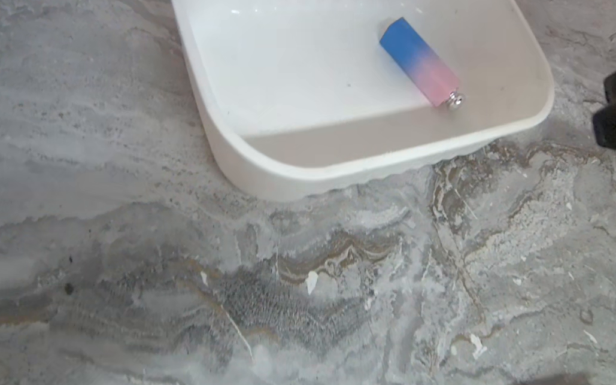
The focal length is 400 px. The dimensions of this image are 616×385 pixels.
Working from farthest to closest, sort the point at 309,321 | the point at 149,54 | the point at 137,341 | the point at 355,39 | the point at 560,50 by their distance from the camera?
the point at 560,50 > the point at 355,39 > the point at 149,54 > the point at 309,321 > the point at 137,341

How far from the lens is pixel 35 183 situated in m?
0.215

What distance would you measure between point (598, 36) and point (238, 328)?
19.02 inches

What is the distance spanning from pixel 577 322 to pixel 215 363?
25.6 cm

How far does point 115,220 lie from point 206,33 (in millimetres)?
130

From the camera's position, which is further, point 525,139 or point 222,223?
point 525,139

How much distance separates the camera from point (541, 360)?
0.876ft

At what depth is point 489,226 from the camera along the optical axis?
0.294 metres

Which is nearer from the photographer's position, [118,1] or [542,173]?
[118,1]

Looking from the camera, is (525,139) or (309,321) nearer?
(309,321)

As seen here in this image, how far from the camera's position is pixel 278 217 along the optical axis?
0.247 m

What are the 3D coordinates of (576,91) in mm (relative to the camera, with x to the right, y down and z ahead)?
(265, -93, 385)

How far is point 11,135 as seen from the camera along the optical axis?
22.0 centimetres

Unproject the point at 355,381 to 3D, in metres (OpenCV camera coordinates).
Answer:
(0.027, 0.099, 0.227)

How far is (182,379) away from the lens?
20.3cm

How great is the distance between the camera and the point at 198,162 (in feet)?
0.803

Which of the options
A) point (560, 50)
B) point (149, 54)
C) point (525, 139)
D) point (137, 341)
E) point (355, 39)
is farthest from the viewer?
point (560, 50)

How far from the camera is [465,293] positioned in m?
0.268

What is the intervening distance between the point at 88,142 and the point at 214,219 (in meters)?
0.080

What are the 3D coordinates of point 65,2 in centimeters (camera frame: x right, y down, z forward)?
(-15.1, -11.2, 25.6)

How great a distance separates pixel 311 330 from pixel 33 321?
0.136 meters

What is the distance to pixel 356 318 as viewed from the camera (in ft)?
0.786

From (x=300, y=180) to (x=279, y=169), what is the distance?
11 millimetres
